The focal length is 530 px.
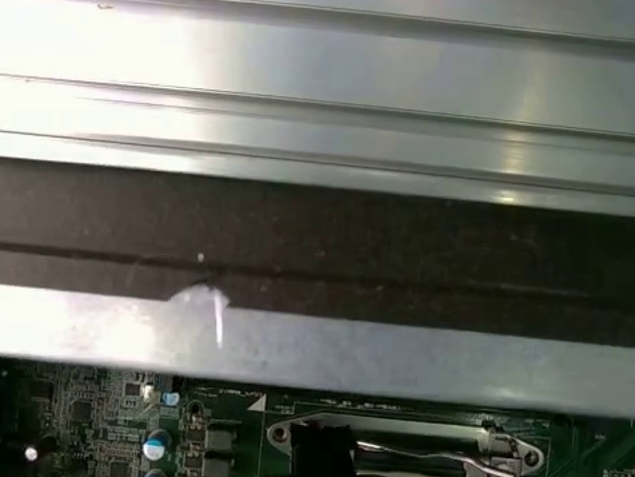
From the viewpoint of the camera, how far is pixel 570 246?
0.160ft

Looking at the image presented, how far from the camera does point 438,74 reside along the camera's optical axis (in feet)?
0.735

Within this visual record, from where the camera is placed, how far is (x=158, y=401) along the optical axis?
0.634 feet

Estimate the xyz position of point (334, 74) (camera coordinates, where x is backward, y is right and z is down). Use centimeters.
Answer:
(-22.2, 0.7, -6.9)

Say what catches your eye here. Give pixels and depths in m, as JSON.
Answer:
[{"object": "lever", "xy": [430, 456], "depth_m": 0.193}]

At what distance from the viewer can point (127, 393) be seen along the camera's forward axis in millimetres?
193

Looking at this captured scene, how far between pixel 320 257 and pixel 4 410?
0.638ft

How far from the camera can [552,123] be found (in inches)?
8.86

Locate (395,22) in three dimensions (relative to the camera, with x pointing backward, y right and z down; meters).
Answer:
(-0.224, 0.033, -0.091)

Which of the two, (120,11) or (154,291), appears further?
(120,11)

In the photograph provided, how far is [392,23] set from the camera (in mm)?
224

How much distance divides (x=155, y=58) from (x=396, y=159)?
0.361ft

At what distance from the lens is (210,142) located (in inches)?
8.59

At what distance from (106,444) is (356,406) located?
0.095 metres

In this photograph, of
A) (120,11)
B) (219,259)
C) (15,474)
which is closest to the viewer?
(219,259)

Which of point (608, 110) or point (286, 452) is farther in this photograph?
point (608, 110)

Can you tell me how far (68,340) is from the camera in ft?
0.157

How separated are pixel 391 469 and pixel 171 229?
0.171 metres
